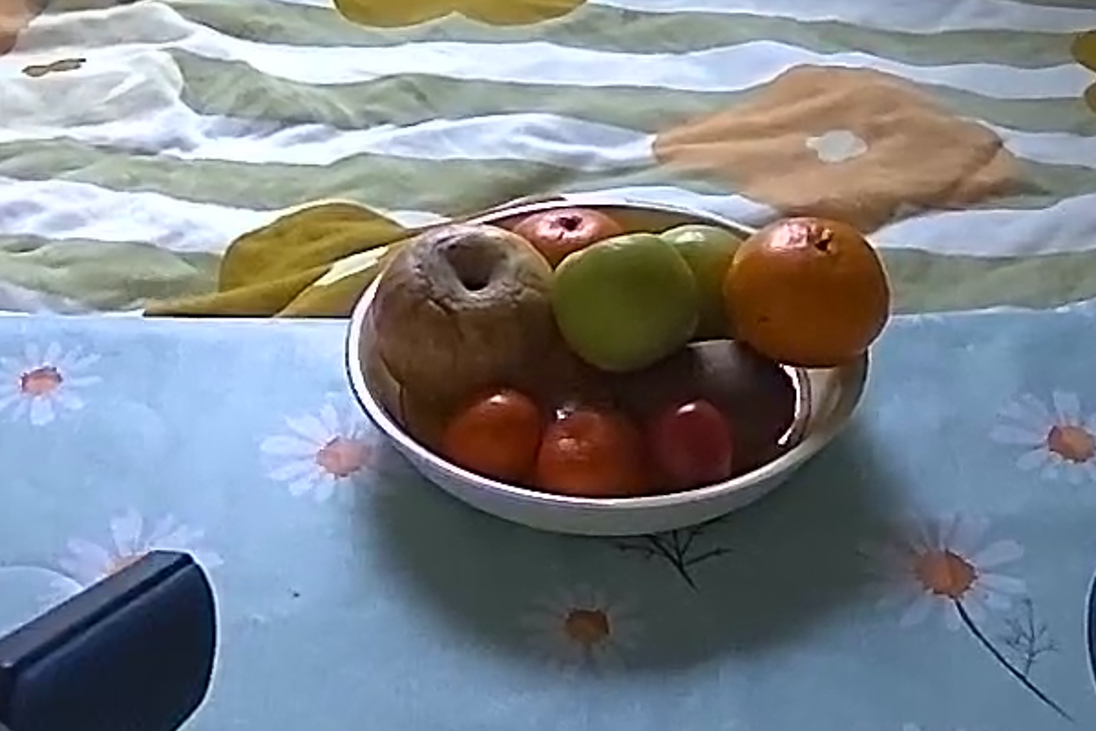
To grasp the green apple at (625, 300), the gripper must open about 5.1 cm.
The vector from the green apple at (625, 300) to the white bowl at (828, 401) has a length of 8.8 cm.
